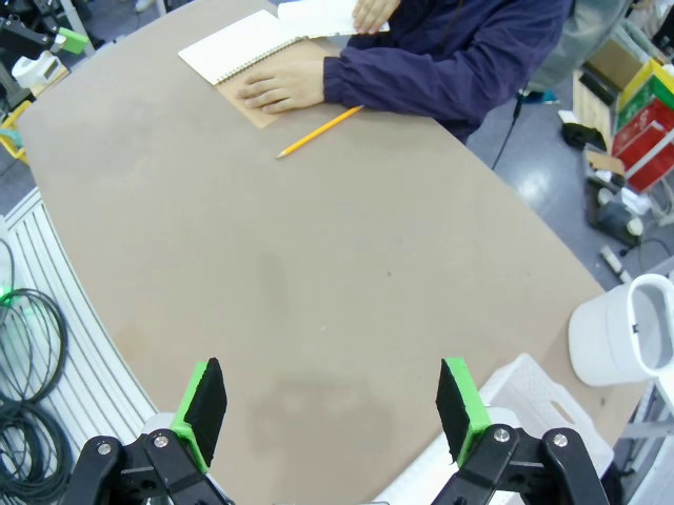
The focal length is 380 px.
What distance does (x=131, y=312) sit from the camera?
1.514 feet

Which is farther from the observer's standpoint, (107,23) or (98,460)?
(107,23)

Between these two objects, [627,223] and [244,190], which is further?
[627,223]

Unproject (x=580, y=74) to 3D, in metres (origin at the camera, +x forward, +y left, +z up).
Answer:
(2.016, -1.669, 1.293)

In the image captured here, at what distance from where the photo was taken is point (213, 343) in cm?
45.8

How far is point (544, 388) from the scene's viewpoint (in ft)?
1.30

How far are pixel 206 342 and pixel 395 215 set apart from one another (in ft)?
1.01

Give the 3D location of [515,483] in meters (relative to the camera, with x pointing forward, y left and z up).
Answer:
(0.087, -0.050, -0.062)

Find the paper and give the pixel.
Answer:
(316, 12)

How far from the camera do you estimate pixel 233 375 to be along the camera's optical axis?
17.58 inches

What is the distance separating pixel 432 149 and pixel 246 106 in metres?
0.31

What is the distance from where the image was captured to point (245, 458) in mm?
413

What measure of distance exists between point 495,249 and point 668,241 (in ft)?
6.70

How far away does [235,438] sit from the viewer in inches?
16.56

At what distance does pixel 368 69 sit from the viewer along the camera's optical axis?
0.54m

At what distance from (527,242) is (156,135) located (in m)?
0.61

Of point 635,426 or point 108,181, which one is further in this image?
point 635,426

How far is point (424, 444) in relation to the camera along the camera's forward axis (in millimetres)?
431
